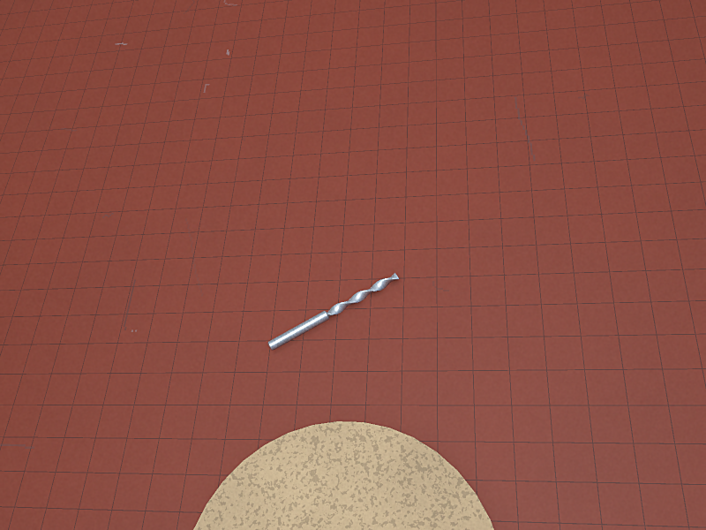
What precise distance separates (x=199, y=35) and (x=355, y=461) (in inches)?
8.73

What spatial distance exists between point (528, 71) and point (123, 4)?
8.25 inches

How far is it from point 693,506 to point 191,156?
227mm

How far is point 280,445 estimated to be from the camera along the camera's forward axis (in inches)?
8.94

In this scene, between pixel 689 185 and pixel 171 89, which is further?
pixel 171 89

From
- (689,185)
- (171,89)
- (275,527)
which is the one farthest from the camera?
(171,89)

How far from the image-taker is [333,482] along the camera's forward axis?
218 millimetres

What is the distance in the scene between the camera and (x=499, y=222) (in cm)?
25.9

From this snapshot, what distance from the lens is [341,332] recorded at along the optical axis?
248mm

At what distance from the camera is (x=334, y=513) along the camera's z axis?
0.214m

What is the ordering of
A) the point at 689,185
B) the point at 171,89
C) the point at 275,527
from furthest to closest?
1. the point at 171,89
2. the point at 689,185
3. the point at 275,527

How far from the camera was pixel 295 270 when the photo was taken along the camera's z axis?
26.3 centimetres

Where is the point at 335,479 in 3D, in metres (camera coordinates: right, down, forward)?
(-0.005, 0.067, 0.219)

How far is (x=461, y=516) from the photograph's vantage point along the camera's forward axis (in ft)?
0.680

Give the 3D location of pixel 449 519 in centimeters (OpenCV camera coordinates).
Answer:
(2.9, 7.6, 20.7)

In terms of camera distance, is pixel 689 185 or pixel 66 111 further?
pixel 66 111

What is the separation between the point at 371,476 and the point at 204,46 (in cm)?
22.0

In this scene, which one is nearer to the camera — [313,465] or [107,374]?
[313,465]

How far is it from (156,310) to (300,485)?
9.0 centimetres

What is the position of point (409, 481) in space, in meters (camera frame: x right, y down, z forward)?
(0.018, 0.067, 0.215)

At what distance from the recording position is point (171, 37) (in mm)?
340

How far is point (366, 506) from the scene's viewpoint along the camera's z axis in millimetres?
213

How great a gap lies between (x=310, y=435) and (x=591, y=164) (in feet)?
0.476
